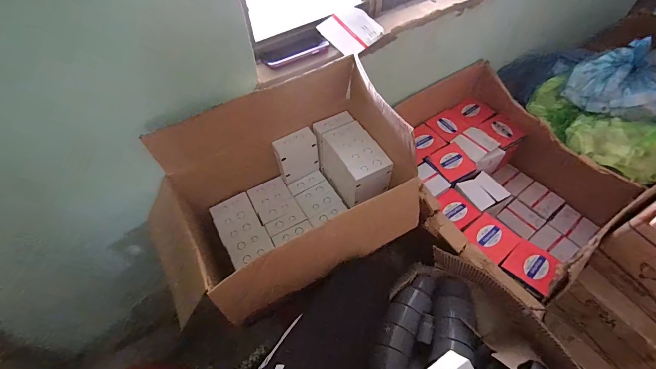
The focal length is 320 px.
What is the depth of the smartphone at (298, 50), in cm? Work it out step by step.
Edge pixels: (264, 63), (325, 39)
Actual size across the view ≈ 15.0 cm
Size in pixels = √((325 - 264)² + (63 - 39)²) = 66 px
Distance from the camera = focal length · actual size / size in pixels = 320 · 15.0 / 66 = 72.7 cm
